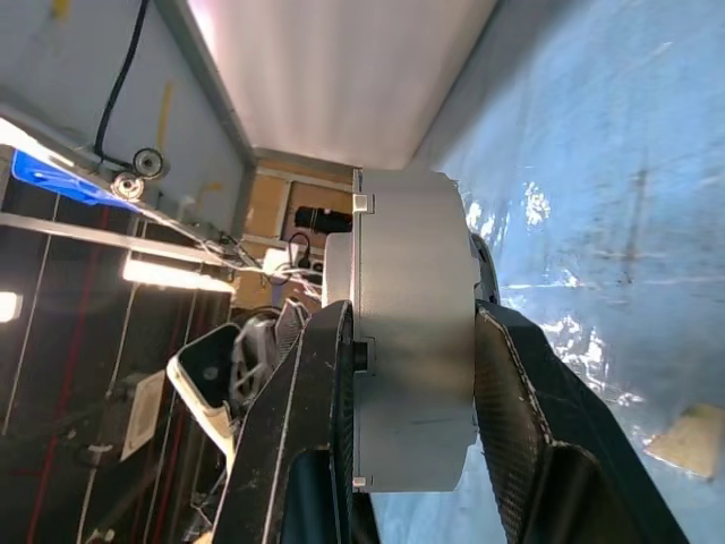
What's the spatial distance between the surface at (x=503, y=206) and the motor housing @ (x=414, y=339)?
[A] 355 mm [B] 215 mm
[A]
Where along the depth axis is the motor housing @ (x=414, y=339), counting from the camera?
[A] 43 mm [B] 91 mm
[B]
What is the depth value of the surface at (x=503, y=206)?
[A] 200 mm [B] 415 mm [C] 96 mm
[B]
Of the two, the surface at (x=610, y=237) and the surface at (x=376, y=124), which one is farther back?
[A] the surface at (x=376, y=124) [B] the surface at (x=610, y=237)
[A]
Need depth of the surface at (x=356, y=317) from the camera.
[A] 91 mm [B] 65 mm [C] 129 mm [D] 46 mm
[A]
